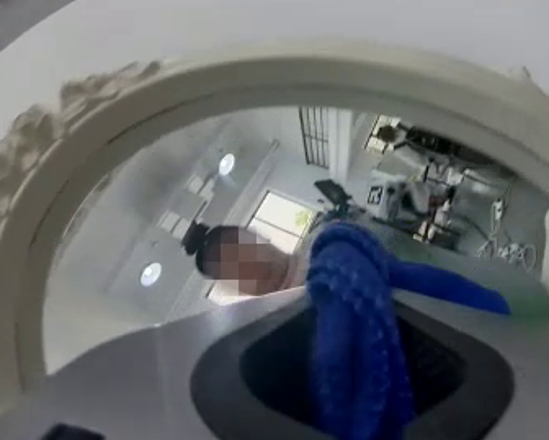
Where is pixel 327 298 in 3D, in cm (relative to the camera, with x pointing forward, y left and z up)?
(9.2, -1.9, -3.0)

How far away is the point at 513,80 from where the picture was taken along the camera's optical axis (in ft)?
0.418

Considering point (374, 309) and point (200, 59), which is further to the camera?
point (200, 59)

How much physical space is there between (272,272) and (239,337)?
623mm

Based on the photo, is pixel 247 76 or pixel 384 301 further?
pixel 247 76

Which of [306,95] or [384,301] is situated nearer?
[384,301]

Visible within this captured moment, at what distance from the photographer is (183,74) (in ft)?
0.661

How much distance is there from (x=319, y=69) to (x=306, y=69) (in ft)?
0.039

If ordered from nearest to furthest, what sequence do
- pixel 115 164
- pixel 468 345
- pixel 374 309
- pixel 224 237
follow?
1. pixel 468 345
2. pixel 374 309
3. pixel 115 164
4. pixel 224 237

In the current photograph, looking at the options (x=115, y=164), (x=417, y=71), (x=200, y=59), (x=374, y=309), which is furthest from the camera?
(x=115, y=164)

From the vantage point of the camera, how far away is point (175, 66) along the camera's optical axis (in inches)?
7.97

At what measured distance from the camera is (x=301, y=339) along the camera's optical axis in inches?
3.59

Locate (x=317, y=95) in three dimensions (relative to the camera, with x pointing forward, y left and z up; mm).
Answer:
(212, -37, 117)

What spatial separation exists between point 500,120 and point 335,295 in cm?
20.1

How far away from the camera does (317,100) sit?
217 millimetres

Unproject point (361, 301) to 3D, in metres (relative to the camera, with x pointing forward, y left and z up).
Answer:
(0.086, -0.030, -0.031)

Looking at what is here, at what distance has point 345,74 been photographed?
0.182 m

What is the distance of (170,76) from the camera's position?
0.660 feet

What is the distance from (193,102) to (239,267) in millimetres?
517

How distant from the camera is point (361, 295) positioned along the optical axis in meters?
0.087

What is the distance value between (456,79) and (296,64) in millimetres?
140

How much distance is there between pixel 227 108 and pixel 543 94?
0.313 metres

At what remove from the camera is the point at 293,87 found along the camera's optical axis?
21.0 centimetres
